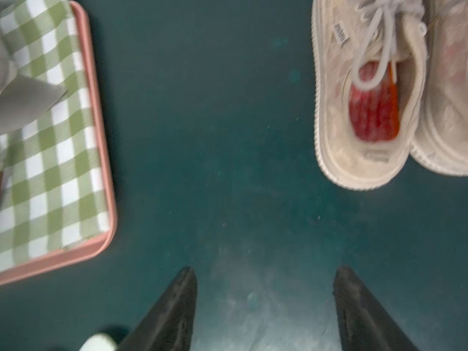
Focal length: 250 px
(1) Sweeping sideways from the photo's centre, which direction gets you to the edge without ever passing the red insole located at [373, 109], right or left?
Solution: left
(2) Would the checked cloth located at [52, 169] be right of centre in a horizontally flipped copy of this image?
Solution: yes
